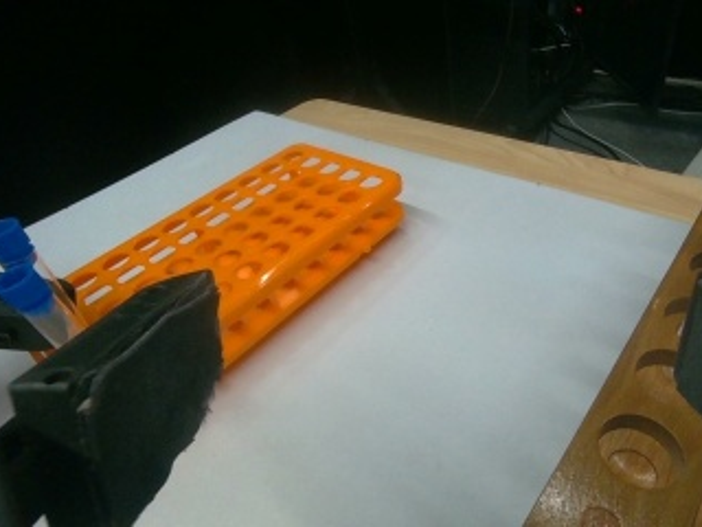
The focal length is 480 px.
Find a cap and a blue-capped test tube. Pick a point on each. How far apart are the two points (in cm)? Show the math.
Cap: pixel (3, 238), depth ≈ 20.0 cm
Blue-capped test tube: pixel (20, 286), depth ≈ 19.2 cm
Offset across the image ≈ 2.5 cm
Depth offset = 20.0 − 19.2 = 0.8 cm
Total distance = √(offset across the image² + depth offset²) = √(2.5² + 0.8²) = 2.6 cm
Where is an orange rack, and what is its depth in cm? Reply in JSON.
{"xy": [288, 225], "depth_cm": 32.1}
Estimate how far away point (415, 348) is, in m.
0.287
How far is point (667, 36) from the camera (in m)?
1.365
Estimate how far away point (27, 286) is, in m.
0.193
